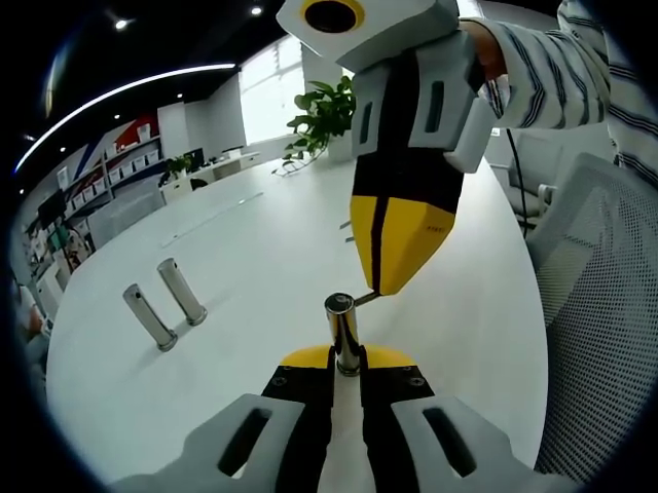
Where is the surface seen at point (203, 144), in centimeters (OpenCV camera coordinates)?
(-336.4, -256.5, 400.4)

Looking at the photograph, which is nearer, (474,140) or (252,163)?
(474,140)

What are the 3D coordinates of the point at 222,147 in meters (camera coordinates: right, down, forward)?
(-2.690, -2.316, 3.952)

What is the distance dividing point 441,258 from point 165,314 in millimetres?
316

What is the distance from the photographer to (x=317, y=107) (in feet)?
2.321

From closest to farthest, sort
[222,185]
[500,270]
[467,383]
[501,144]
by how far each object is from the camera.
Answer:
[467,383] → [500,270] → [222,185] → [501,144]

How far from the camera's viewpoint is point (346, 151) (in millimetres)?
755

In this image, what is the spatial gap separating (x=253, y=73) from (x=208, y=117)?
1.891 metres

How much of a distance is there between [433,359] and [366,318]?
0.061m

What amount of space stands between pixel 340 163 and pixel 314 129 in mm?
167

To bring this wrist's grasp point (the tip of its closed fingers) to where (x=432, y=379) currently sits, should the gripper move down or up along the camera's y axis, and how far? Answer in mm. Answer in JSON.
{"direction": "down", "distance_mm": 23}

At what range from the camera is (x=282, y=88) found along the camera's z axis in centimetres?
271.4

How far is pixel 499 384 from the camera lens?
0.094 m

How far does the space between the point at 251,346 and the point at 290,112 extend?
361.4 cm

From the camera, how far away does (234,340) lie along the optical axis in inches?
6.00

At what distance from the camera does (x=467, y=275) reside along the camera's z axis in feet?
0.623

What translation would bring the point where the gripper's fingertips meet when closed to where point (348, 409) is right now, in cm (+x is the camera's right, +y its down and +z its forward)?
(0.0, 3.5, -1.2)

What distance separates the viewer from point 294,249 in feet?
0.875

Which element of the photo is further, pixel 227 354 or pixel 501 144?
pixel 501 144

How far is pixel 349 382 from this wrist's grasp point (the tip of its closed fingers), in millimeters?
25

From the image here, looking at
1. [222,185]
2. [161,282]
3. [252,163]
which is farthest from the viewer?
[252,163]

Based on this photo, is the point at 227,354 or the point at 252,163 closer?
the point at 227,354

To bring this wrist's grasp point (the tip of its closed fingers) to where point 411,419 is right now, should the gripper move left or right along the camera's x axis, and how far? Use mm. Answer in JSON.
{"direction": "right", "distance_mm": 18}

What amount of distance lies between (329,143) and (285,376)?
802 mm

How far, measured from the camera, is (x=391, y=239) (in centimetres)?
9.9

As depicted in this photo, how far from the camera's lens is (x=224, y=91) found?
10.911 ft

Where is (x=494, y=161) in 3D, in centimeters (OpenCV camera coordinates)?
(161.8, -95.4, 178.4)
